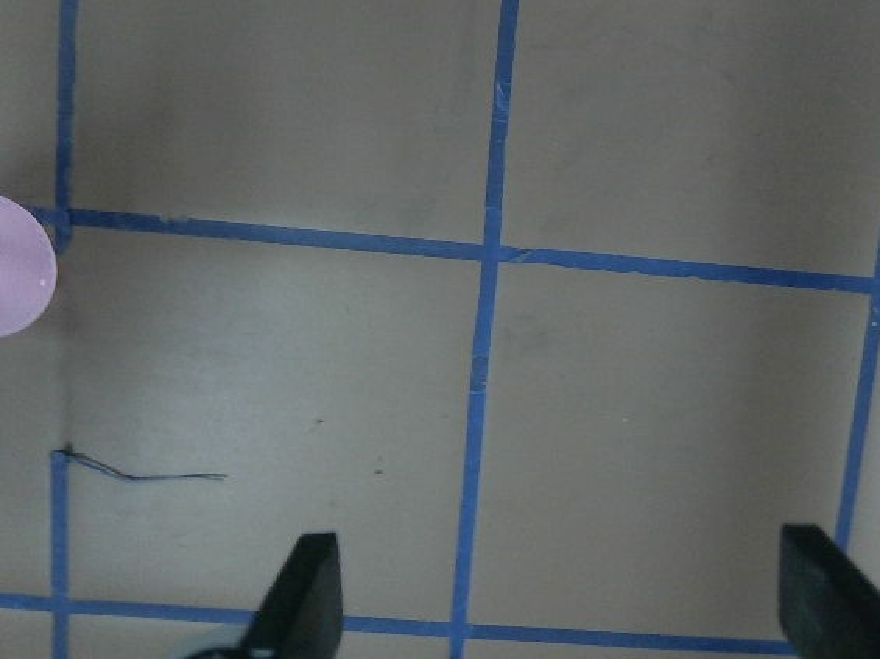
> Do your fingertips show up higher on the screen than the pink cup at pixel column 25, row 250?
No.
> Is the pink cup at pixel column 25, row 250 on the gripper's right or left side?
Left, judging by the image.
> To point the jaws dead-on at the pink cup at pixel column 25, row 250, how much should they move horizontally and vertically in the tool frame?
Go 0.283 m left and 0.050 m up.
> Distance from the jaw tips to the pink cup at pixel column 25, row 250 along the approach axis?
0.255 m in the pointing direction.
